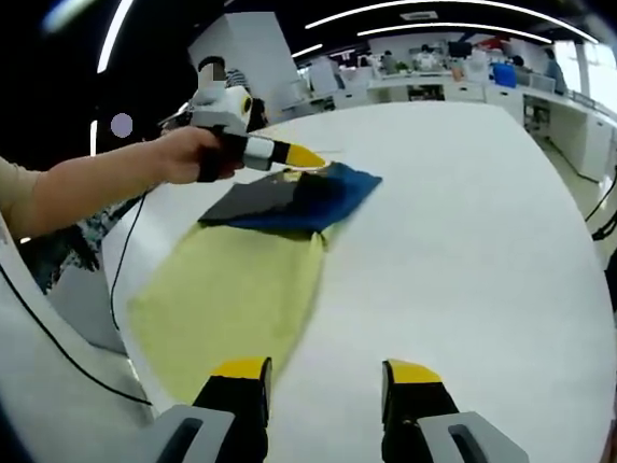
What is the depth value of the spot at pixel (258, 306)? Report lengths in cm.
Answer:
20.9 centimetres
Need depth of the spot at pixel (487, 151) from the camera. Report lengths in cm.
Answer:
27.8 centimetres
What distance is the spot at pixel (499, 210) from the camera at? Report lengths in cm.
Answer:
17.7 centimetres
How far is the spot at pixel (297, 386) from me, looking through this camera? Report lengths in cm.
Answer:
13.9 centimetres
